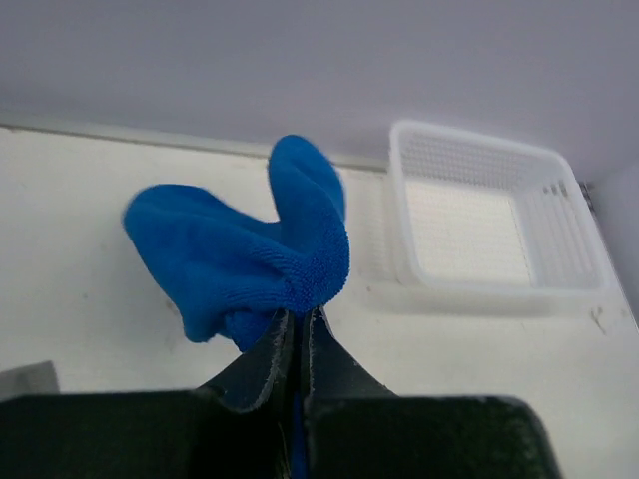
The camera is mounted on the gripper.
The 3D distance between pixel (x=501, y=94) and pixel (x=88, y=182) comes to 583 mm.
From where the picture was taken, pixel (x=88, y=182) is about 500 mm away.
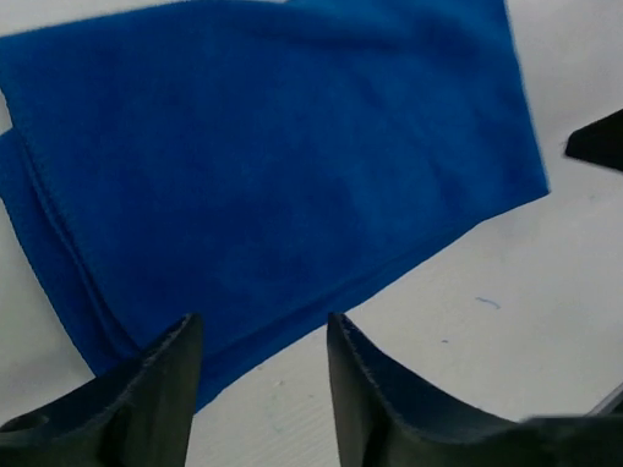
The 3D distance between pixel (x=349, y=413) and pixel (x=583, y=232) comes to 339 mm.
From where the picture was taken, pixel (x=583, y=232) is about 376 mm away.
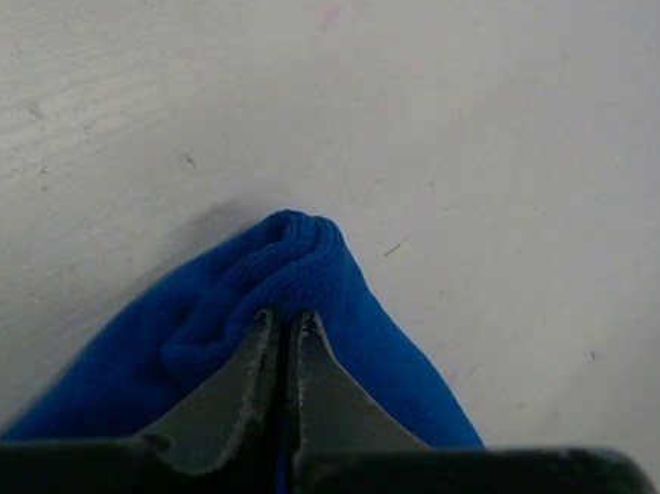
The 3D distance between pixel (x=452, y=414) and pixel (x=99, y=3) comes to 151 mm.
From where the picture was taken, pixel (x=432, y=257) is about 225 mm away.
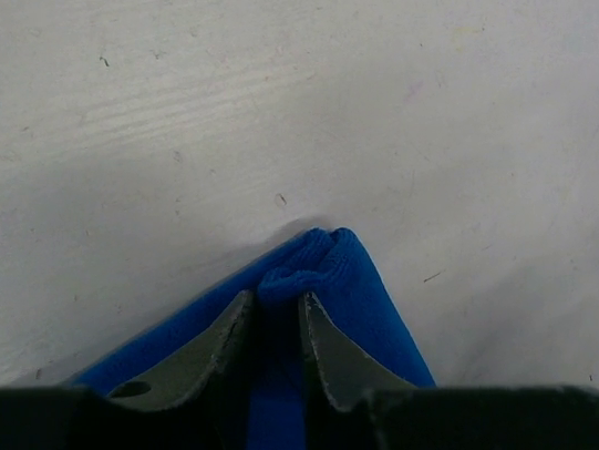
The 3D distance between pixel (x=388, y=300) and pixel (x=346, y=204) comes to 45 mm.
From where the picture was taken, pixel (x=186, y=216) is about 153 mm away.
